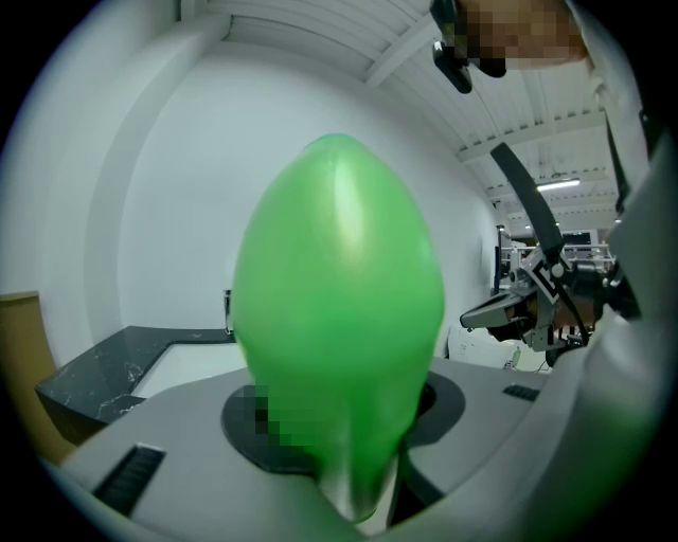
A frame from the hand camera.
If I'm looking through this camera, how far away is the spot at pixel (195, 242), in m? 0.481 metres
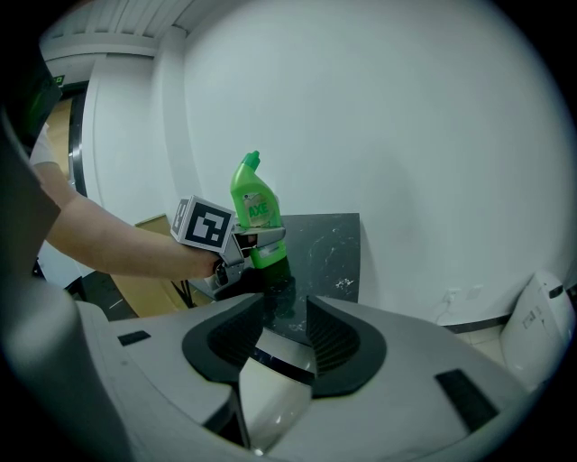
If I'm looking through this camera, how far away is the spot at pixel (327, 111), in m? 0.408 metres
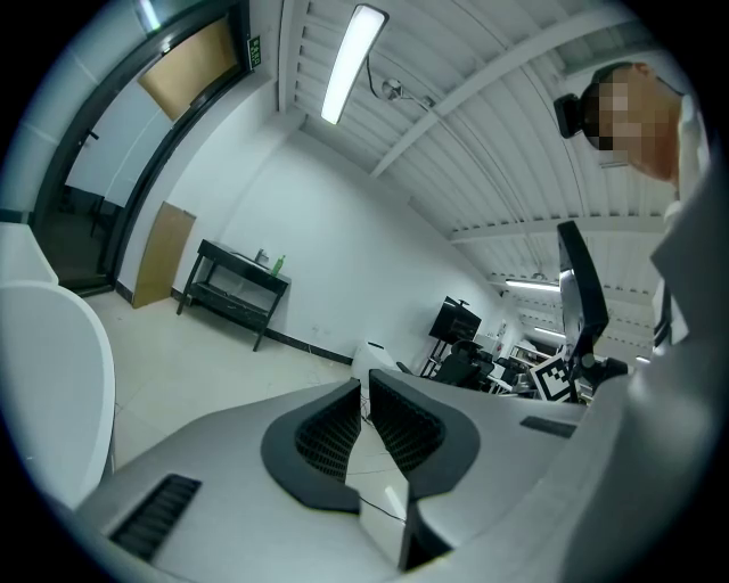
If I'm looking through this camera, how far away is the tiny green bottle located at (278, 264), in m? 1.627 metres
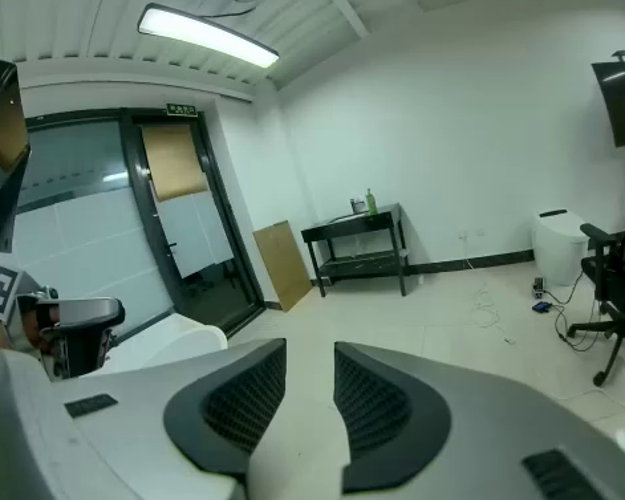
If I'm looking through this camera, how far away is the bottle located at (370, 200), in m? 1.724 metres
